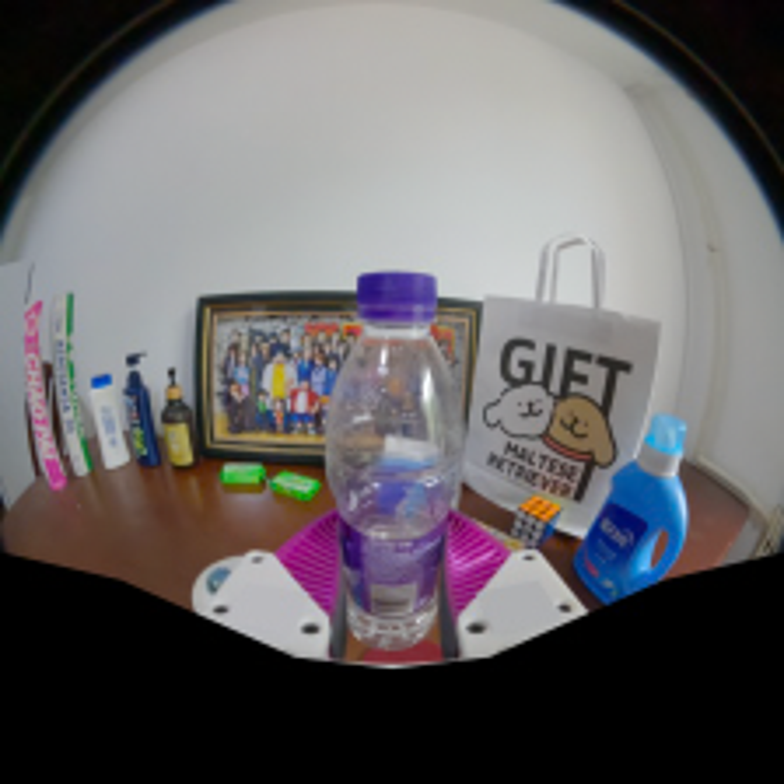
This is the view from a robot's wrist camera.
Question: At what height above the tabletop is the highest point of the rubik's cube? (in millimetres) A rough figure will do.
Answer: 60

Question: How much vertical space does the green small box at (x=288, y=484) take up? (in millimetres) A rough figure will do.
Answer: 24

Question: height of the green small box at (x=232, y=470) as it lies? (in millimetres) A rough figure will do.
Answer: 26

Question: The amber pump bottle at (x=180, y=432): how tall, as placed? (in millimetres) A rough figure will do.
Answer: 157

